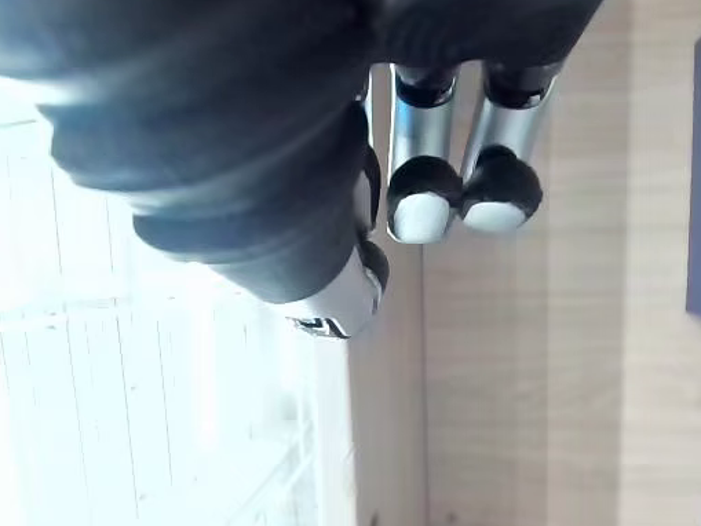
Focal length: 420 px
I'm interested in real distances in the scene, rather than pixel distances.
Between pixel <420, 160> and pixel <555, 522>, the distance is 38.4 cm.
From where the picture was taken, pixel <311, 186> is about 6.4 cm away.
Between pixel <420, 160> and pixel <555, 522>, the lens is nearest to pixel <420, 160>.
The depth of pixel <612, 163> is 33.6 cm.
